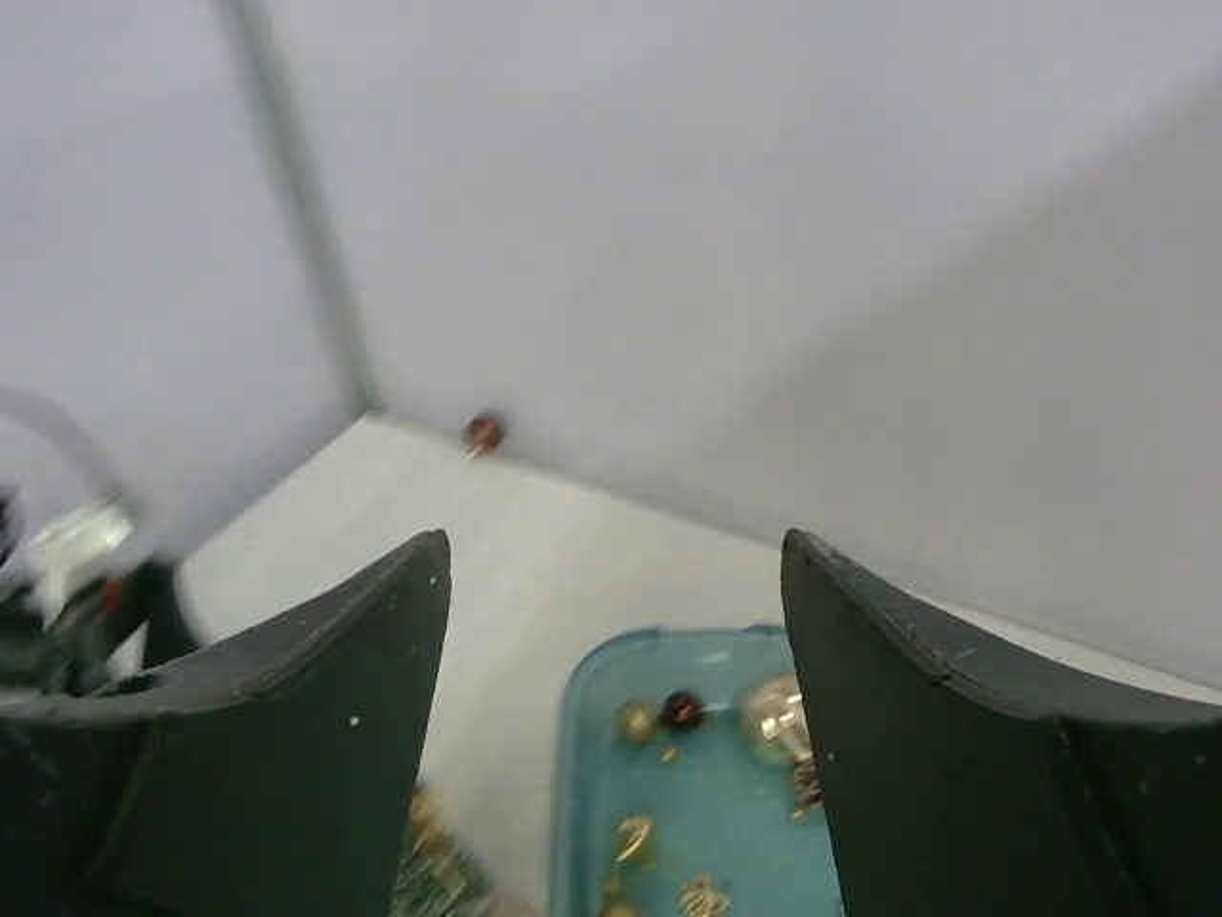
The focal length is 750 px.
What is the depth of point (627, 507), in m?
0.900
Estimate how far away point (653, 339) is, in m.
0.770
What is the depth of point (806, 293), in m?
0.658
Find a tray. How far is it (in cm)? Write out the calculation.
Pixel: (718, 807)
Edges: (694, 631), (694, 877)
Size in the image = 877 - 631 = 246 px
Real size ≈ 19.3 cm
Distance from the camera = focal length · real size / size in the image = 750 · 19.3 / 246 = 58.8 cm
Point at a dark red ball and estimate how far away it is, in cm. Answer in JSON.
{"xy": [680, 711], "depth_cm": 65.0}
